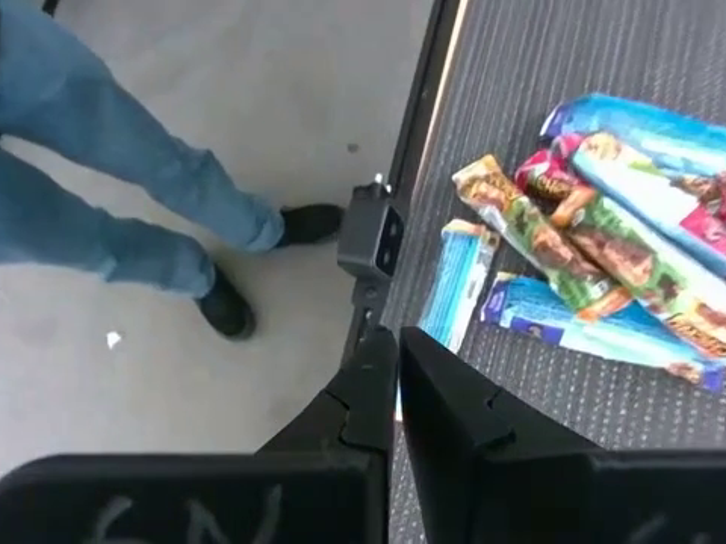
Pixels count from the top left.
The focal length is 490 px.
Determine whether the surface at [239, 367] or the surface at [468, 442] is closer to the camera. the surface at [468, 442]
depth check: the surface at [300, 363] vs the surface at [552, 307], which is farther the surface at [300, 363]
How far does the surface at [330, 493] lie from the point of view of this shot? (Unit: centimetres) 3.4 cm
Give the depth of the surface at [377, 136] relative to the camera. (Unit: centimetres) 127.8 cm
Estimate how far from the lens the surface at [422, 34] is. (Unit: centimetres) 131.4 cm
